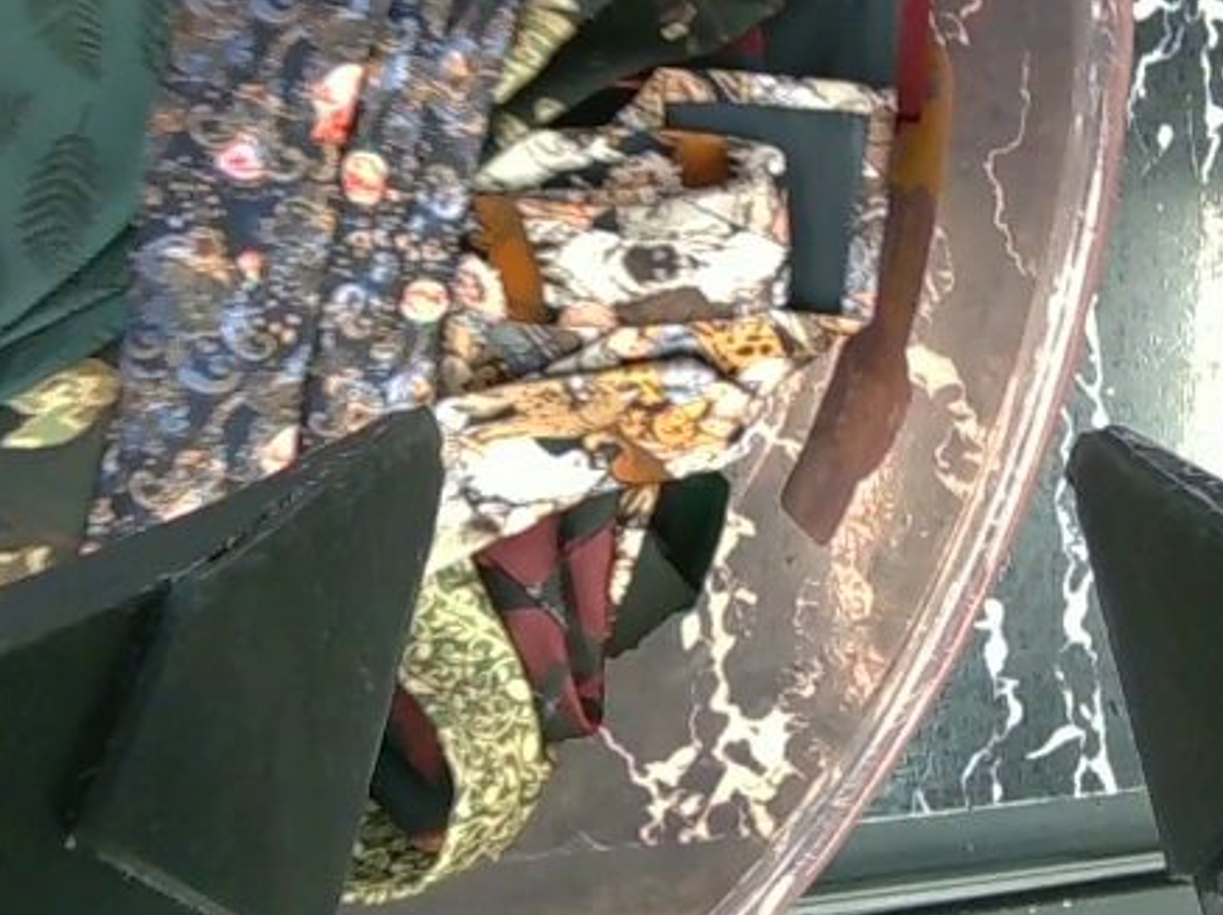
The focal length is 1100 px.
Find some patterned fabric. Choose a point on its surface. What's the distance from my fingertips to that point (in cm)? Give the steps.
Where the fingertips would meet: at (762, 443), depth ≈ 14.9 cm
Patterned fabric: at (314, 152), depth ≈ 24.7 cm
Forward = object depth − fingertip depth = 24.7 − 14.9 = 9.8 cm
Right of the fingertips ≈ -10.3 cm
Down from the fingertips ≈ -5.3 cm
Distance = √(forward² + right² + down²) = √(9.8² + (-10.3)² + (-5.3)²) = 15.2 cm
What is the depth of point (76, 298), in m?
0.26
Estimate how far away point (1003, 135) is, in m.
0.25
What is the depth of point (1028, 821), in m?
0.43
